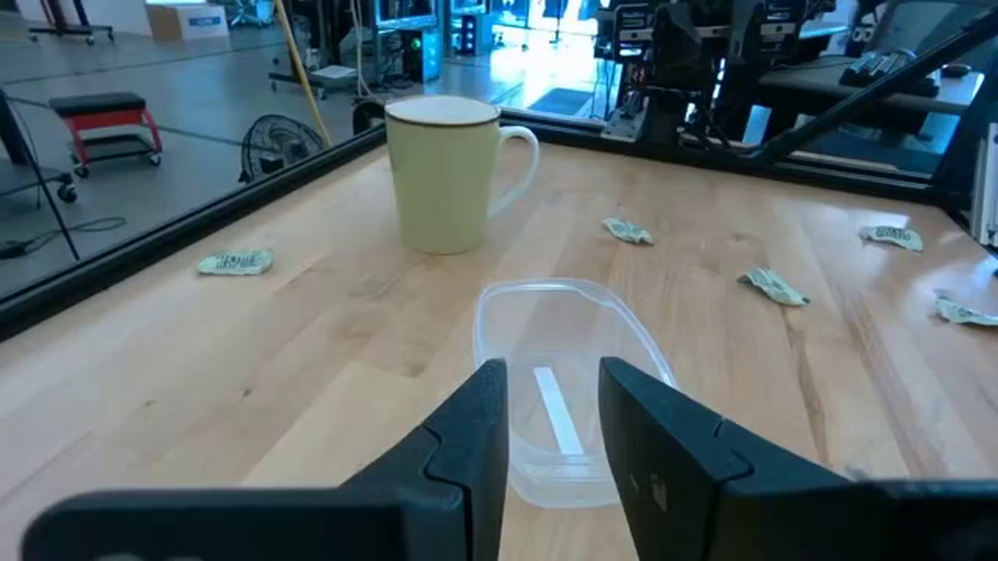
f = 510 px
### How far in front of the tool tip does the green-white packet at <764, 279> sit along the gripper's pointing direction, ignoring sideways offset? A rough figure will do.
32 centimetres

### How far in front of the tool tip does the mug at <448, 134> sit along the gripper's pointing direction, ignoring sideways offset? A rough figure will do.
30 centimetres

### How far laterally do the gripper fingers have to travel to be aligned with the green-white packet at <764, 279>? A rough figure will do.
right by 22 centimetres

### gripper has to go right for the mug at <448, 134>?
no

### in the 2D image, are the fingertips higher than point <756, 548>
yes

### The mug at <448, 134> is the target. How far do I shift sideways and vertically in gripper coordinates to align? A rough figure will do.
left by 5 centimetres / up by 3 centimetres

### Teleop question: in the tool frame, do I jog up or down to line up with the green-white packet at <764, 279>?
down

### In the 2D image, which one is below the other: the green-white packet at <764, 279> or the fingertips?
the fingertips

